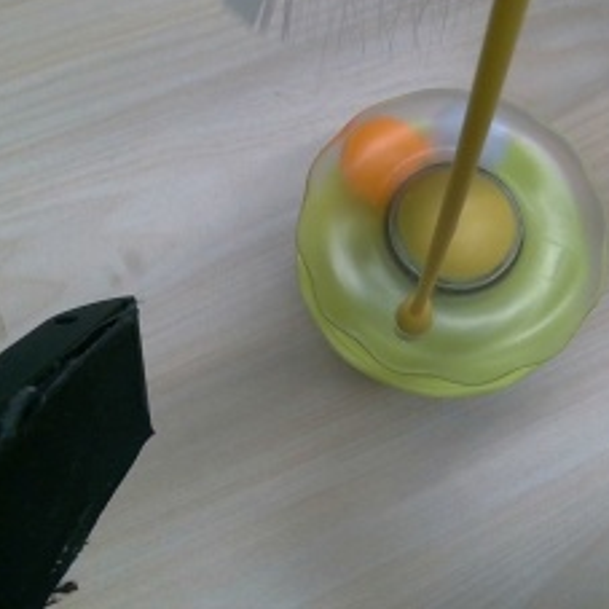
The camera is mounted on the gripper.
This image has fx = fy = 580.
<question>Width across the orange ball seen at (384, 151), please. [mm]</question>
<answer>About 25 millimetres.</answer>
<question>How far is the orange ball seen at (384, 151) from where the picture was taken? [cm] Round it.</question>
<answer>About 16 centimetres.</answer>
